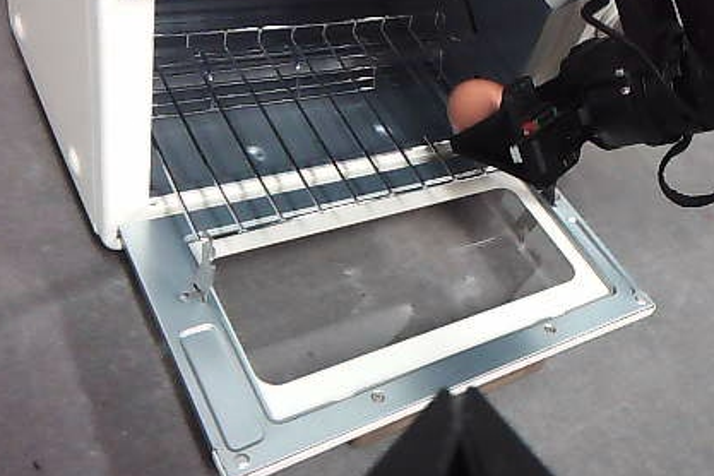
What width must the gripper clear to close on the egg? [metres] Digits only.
0.042

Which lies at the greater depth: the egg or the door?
egg

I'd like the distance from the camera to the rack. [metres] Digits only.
0.567

